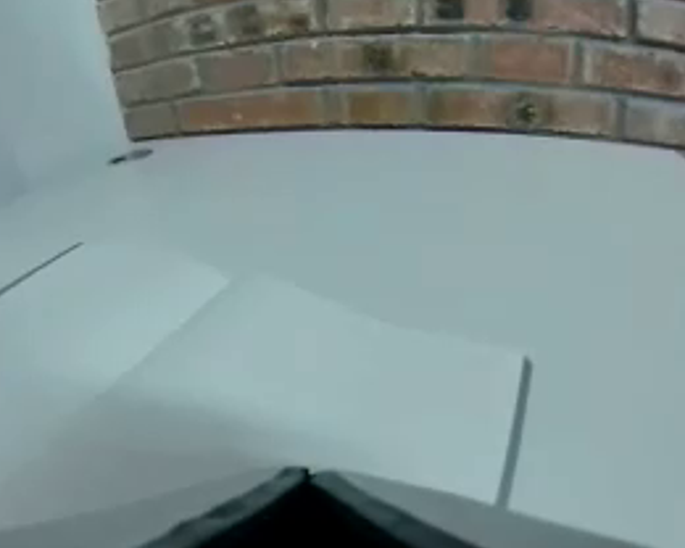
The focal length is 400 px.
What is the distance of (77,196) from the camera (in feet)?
1.274

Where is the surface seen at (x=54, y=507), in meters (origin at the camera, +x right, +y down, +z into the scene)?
(-0.106, 0.088, 0.114)

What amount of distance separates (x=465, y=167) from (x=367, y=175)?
9.5 centimetres

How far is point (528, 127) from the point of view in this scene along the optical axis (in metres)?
0.470

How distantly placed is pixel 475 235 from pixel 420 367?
12.9 centimetres

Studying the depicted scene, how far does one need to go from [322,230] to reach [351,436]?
16.6 centimetres

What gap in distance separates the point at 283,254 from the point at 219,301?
0.190 ft

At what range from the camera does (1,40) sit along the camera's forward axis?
376 millimetres

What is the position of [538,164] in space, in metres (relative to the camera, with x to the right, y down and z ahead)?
(0.196, -0.108, 0.376)

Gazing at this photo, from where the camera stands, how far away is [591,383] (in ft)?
0.490

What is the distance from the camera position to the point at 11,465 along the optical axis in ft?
0.375

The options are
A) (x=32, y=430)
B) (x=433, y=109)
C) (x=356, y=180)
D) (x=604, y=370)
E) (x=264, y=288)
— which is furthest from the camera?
(x=433, y=109)

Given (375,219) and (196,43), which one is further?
(196,43)

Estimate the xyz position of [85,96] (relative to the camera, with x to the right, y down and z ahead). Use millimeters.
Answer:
(-395, -282, 520)

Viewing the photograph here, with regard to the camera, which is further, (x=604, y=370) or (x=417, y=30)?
(x=417, y=30)

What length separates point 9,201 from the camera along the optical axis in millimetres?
417

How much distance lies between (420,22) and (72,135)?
1.699 ft

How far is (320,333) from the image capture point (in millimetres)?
181

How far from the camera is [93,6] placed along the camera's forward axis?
48.9cm

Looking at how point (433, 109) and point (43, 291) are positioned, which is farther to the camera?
point (433, 109)

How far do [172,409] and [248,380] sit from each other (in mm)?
32

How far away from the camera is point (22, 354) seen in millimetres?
169

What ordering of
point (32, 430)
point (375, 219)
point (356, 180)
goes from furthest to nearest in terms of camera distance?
1. point (356, 180)
2. point (375, 219)
3. point (32, 430)
